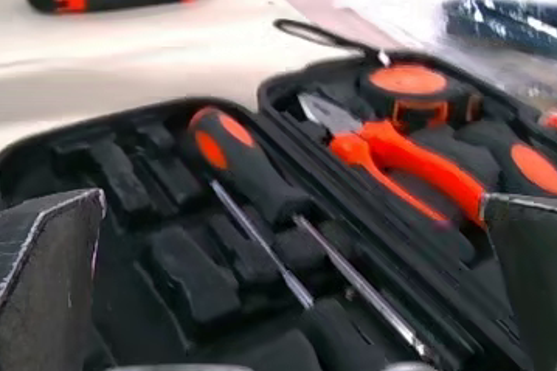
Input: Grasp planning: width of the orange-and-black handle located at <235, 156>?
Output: About 2.5 cm
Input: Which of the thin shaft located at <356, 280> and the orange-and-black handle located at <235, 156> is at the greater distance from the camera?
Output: The orange-and-black handle
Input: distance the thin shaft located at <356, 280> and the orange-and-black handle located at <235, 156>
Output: About 9.0 cm
